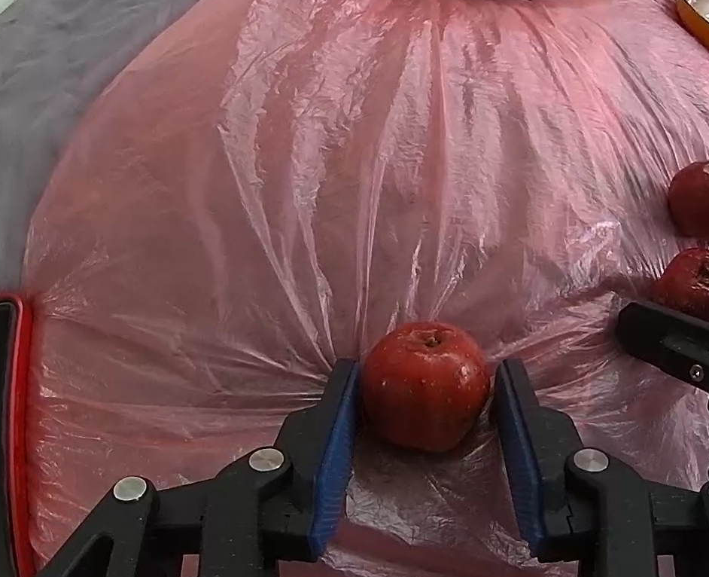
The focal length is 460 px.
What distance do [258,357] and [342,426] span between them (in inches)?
1.51

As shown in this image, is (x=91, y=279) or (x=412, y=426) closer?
(x=412, y=426)

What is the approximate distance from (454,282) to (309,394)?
5.1cm

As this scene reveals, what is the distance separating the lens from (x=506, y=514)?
0.339 feet

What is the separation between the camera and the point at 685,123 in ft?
0.53

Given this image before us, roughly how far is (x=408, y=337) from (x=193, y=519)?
63 millimetres

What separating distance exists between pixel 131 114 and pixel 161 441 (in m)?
0.11

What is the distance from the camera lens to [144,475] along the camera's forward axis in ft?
0.37

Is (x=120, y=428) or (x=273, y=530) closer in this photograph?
(x=273, y=530)

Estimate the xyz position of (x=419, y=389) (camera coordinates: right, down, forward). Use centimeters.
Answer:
(1.4, 2.3, 10.0)

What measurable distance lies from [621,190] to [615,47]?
106mm

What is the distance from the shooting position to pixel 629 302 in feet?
0.40

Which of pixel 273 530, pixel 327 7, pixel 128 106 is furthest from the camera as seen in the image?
pixel 327 7

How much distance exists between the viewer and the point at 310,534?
0.07 m

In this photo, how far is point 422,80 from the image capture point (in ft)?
0.53

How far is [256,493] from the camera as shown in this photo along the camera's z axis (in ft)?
0.24

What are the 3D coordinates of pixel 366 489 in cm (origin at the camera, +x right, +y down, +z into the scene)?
(0.2, 5.0, 10.8)

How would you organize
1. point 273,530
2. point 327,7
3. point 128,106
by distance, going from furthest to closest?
point 327,7, point 128,106, point 273,530

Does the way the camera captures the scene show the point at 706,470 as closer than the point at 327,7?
Yes

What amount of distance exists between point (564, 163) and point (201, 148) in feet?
0.41

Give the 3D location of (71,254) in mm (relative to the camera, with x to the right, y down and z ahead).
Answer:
(-99, -9, 138)

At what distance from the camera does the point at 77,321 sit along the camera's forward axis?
0.444ft

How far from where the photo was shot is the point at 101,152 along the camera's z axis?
0.475 feet
